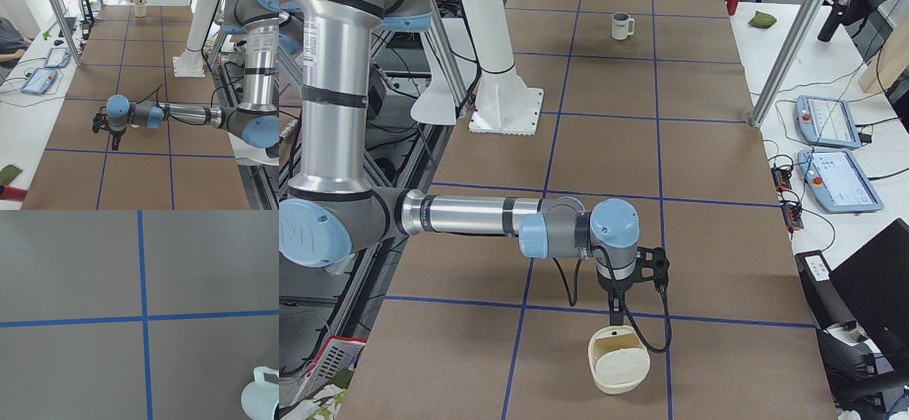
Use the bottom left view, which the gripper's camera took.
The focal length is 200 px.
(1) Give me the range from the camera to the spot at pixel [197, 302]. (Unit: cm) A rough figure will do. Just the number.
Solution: 41
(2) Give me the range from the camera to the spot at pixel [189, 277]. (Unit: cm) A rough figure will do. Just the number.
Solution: 42
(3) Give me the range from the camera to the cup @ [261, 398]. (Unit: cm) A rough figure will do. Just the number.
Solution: 34
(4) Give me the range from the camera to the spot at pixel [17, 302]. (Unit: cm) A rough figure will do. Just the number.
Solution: 40
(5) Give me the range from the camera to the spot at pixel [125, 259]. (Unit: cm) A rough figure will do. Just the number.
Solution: 42
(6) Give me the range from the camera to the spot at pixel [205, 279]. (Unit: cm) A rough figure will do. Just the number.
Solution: 42
